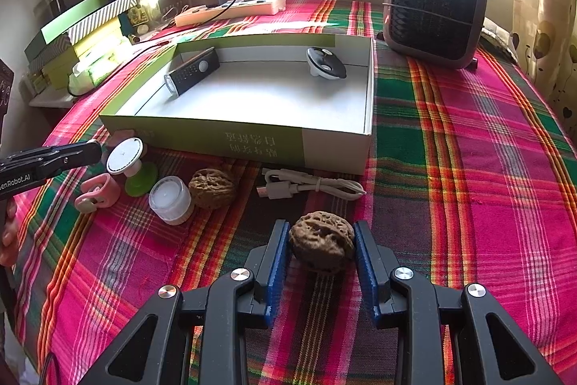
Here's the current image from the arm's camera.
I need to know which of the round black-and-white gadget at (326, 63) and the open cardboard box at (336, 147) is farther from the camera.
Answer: I'd go with the round black-and-white gadget.
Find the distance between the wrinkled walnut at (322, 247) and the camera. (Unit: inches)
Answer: About 4.0 in from the camera.
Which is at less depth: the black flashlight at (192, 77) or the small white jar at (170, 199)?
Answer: The nearer one is the small white jar.
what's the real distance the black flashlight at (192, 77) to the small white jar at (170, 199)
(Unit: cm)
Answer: Somewhere around 16.2 cm.
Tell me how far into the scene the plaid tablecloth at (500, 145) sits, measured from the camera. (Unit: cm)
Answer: It's about 17.1 cm away.
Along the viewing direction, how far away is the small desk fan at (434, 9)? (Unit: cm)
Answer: 20.3 cm, roughly.
